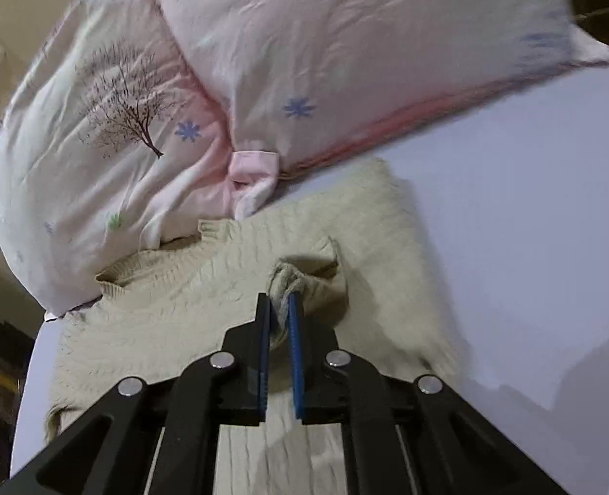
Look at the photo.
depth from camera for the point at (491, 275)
15.6 cm.
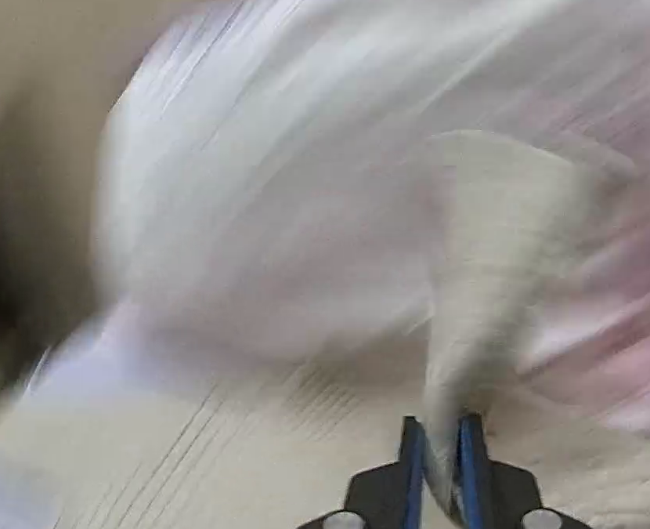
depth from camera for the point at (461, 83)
25.8 cm.
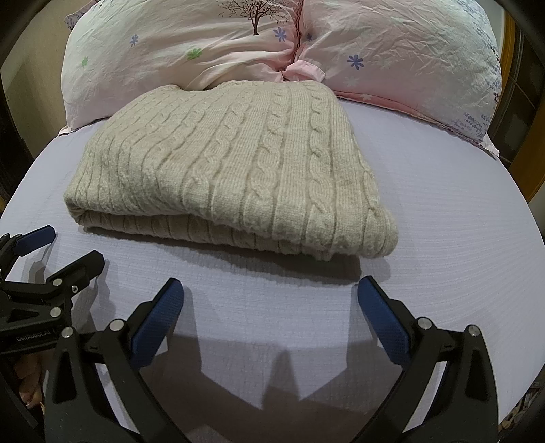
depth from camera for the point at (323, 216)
8.6 cm.
